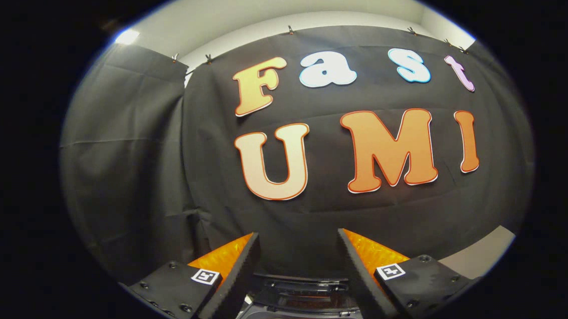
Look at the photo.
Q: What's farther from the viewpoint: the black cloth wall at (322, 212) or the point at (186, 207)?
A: the point at (186, 207)
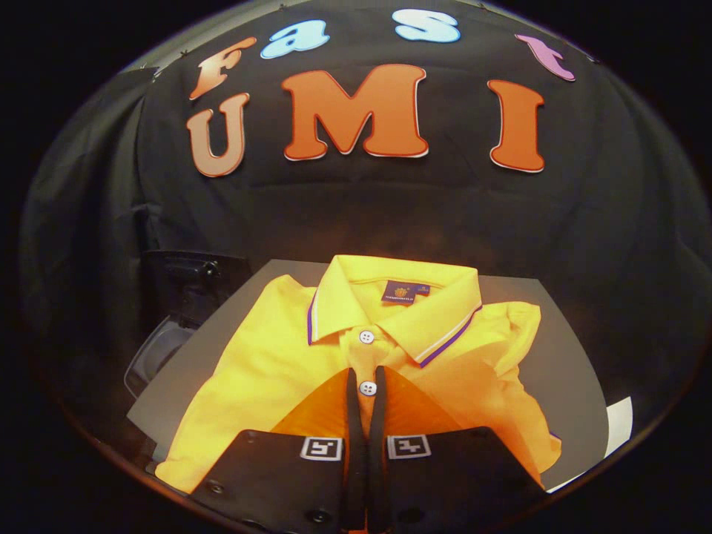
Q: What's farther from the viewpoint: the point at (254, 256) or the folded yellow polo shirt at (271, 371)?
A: the point at (254, 256)
